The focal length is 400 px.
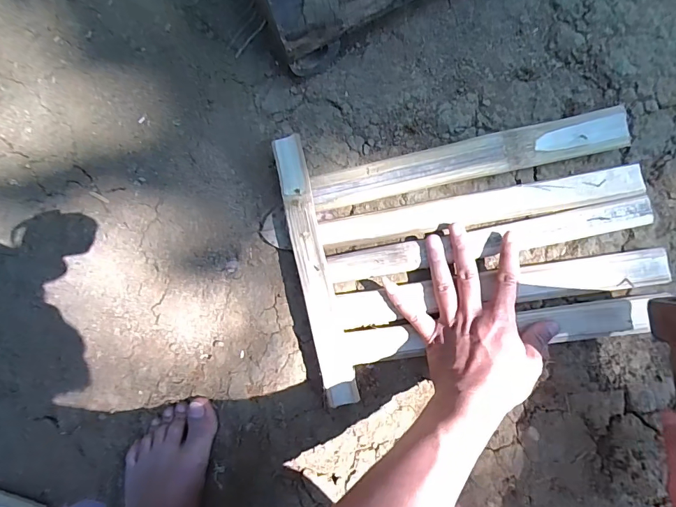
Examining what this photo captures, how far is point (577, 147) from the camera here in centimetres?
39.3

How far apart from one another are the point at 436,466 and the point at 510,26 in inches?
17.51

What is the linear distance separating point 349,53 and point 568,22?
237mm

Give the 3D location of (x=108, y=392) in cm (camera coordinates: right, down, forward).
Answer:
(-27.2, 16.4, 46.9)

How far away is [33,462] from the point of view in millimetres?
498

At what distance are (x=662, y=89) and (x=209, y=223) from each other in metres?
0.504

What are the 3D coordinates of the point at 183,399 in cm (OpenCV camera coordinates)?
(-17.8, 16.9, 45.7)

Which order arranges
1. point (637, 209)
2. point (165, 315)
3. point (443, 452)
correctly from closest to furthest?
point (443, 452) < point (637, 209) < point (165, 315)

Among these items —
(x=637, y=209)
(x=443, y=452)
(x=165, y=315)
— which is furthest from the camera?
(x=165, y=315)

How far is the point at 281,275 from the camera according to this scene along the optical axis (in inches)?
17.68

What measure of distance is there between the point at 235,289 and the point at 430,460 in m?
0.273

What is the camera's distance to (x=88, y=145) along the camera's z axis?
48.4 centimetres

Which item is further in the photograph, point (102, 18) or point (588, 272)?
point (102, 18)

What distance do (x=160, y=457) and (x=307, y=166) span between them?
0.358m

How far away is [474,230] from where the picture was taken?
401mm

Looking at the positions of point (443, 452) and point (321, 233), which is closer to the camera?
point (443, 452)

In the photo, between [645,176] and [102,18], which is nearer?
[645,176]

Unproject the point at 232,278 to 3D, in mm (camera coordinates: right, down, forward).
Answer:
(-122, 29, 457)

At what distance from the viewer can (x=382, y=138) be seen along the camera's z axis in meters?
0.441

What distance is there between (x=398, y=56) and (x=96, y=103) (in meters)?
0.369

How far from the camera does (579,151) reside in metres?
0.397

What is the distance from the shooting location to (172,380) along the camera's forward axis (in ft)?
1.500

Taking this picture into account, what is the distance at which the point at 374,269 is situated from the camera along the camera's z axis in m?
0.420
